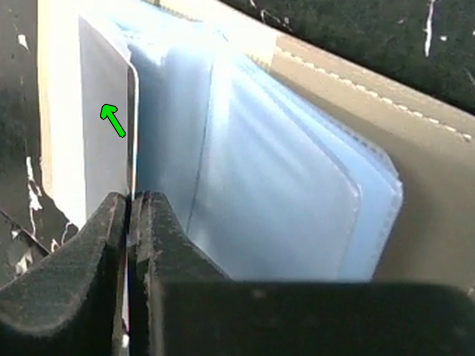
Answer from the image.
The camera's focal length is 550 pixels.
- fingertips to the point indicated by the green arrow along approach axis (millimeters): 28
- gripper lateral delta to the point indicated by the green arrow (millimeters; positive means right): -8
